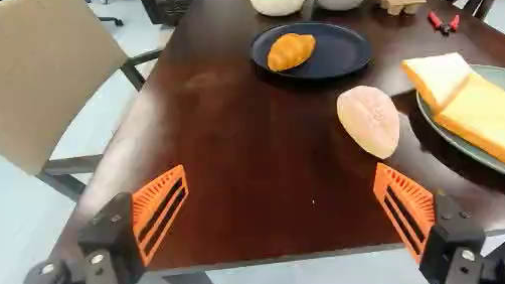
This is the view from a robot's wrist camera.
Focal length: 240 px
Q: Would pulling the round dark plate at pixel (343,50) to the left bring it closer to the centre of the photo?
A: Yes.
Q: Does dragging the round dark plate at pixel (343,50) leftward take it away from the middle of the image?
A: No.
